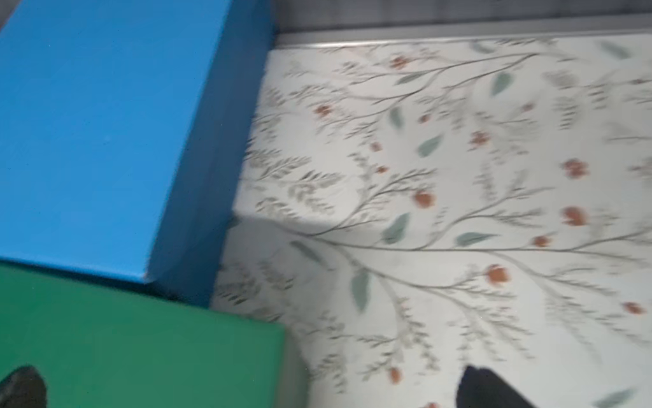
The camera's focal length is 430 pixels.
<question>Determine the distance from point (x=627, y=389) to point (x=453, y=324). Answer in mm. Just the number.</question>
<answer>101</answer>
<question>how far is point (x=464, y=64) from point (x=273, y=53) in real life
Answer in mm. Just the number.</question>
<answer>203</answer>
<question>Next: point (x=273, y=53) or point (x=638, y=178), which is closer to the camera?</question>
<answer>point (x=638, y=178)</answer>
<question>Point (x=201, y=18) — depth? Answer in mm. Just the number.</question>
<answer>345</answer>
